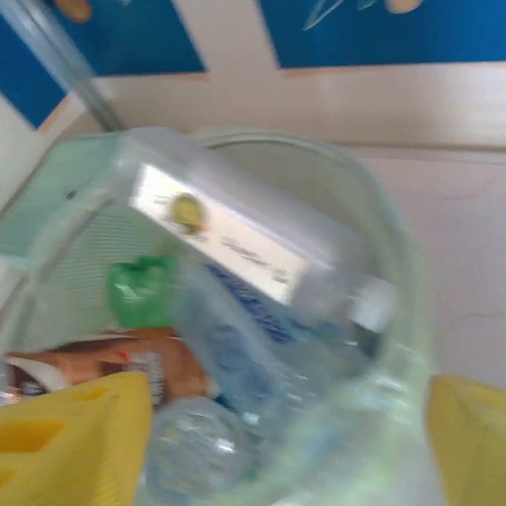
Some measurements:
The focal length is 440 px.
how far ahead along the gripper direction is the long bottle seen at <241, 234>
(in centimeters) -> Looks like 16.5 cm.
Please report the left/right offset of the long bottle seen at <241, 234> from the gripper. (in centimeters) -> It comes to 2.8 cm to the left.
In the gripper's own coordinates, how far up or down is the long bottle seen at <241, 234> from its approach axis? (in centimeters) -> Go 4.2 cm down.
